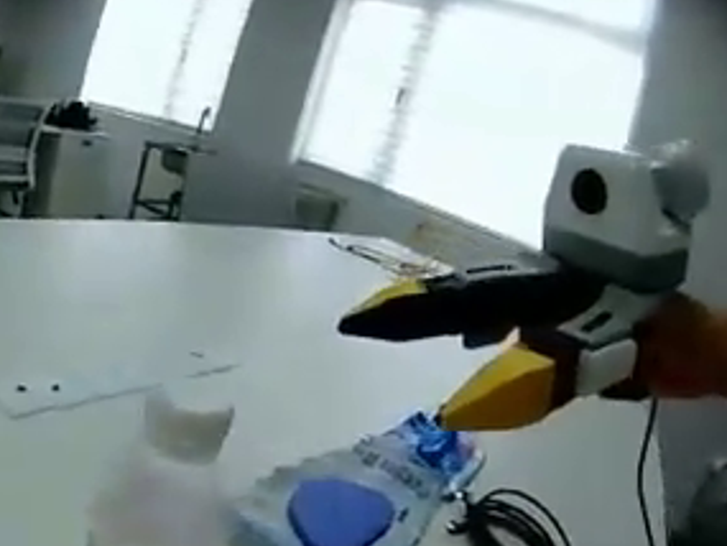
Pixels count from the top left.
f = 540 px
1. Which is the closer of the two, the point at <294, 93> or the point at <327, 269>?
the point at <327, 269>
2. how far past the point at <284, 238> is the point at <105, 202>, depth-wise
1.9 metres
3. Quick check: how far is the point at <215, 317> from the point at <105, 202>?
3.1 metres
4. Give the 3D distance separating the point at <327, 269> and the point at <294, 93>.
2.1 metres
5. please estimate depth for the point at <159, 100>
3.6 metres
